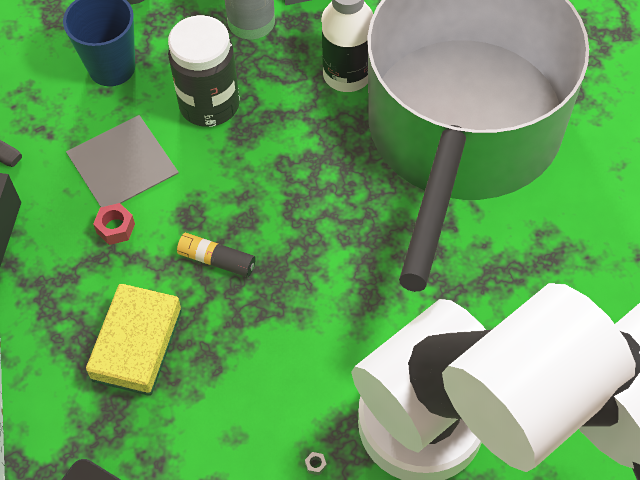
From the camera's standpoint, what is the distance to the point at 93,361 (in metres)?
0.987

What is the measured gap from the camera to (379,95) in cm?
104.0

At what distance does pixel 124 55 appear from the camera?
113.1cm

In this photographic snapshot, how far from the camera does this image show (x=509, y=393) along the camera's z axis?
67.8cm

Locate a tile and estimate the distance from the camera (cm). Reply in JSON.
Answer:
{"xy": [122, 162], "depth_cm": 111.9}

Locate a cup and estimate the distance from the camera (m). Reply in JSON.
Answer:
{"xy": [100, 28], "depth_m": 1.162}

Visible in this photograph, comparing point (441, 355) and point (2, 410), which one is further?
point (2, 410)

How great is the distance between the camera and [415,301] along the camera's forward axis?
3.417 feet

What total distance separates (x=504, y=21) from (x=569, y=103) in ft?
0.541

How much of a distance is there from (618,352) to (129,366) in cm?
44.9

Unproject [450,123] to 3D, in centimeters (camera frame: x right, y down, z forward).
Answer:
(12.9, -11.5, 113.3)

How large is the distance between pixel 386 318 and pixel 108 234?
0.877 ft

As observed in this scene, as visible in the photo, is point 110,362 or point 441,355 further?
point 110,362

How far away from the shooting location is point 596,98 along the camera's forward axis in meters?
1.150

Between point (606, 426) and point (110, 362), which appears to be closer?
point (606, 426)

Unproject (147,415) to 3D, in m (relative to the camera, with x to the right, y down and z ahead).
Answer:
(-0.149, 0.151, 0.991)

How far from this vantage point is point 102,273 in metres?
1.061

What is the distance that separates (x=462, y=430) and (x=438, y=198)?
0.627 feet

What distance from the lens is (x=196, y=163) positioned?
1.120 meters
